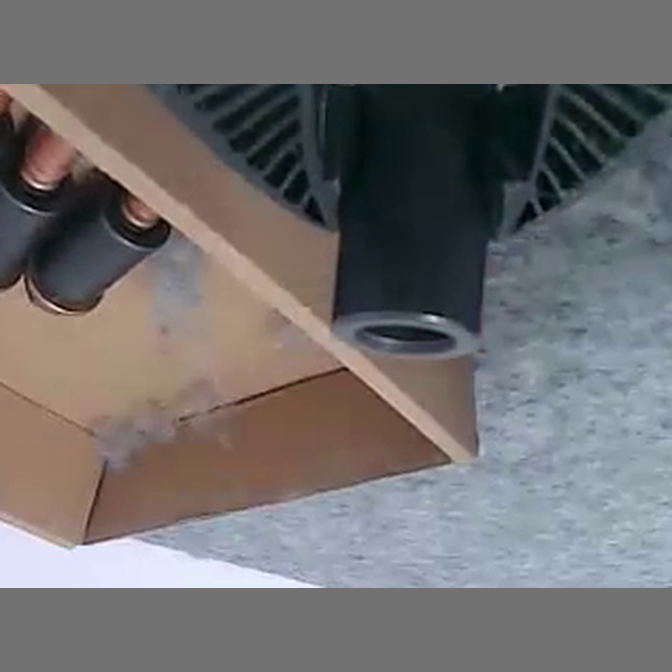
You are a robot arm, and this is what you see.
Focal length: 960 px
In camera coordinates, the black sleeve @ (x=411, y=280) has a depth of 11.1 centimeters.
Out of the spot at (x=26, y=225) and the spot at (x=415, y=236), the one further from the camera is the spot at (x=26, y=225).
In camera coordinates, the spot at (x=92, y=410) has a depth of 32.9 centimeters.
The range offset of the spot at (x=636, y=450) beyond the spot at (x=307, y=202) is 20.5 centimeters.
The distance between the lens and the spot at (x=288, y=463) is 29.6 centimeters.
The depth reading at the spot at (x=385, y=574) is 45.6 centimeters.
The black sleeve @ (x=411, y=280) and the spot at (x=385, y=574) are 36.6 centimeters apart.
